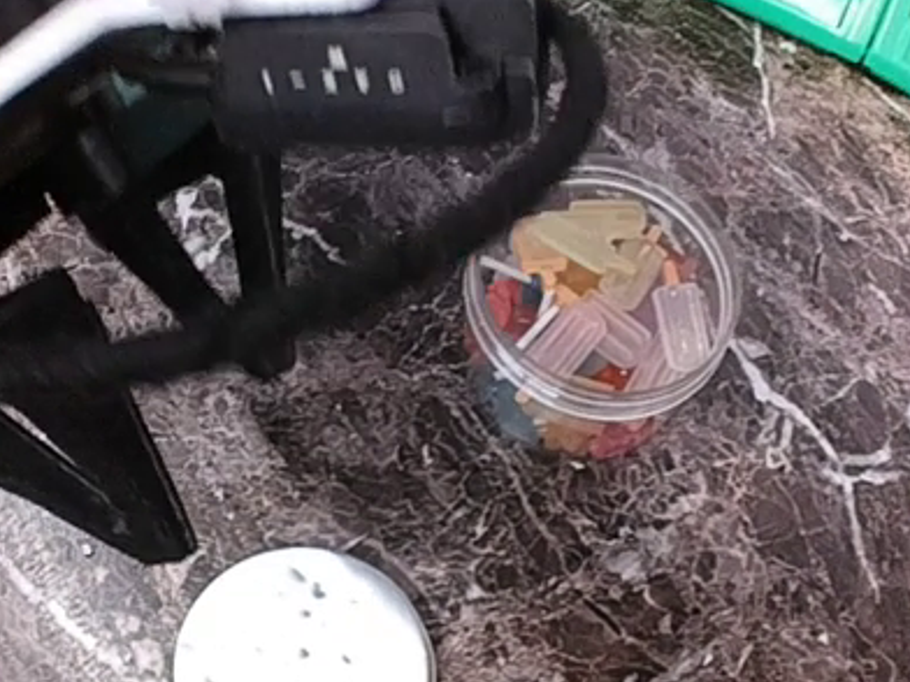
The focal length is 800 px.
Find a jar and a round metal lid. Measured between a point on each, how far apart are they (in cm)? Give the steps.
Jar: pixel (600, 309), depth ≈ 23.6 cm
Round metal lid: pixel (300, 650), depth ≈ 23.9 cm
Gap across the image ≈ 14.1 cm
Depth gap = 23.9 − 23.6 = 0.3 cm
Straight-line distance = √(gap across the image² + depth gap²) = √(14.1² + 0.3²) = 14.1 cm
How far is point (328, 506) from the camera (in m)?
0.267
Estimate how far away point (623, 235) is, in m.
0.241
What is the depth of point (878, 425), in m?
0.261
